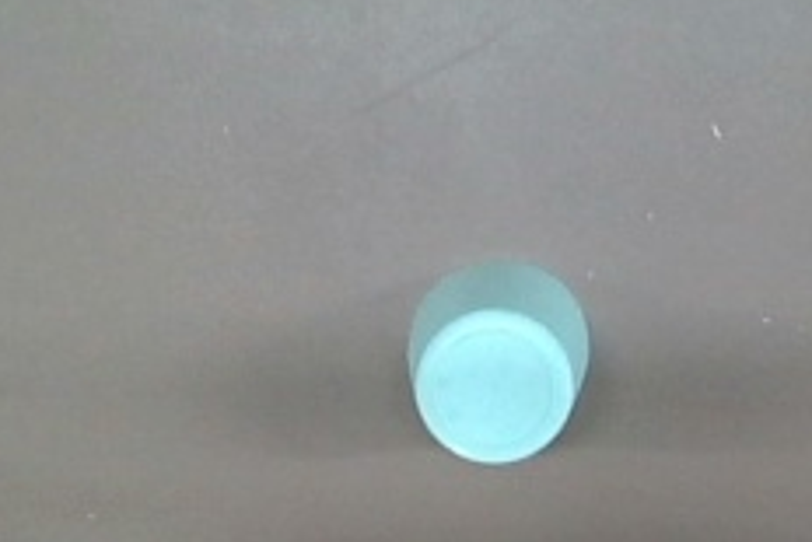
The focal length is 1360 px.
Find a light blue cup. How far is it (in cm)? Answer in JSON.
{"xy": [502, 340], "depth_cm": 47.5}
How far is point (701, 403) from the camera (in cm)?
56.9
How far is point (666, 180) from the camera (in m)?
0.551
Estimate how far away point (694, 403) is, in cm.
56.9
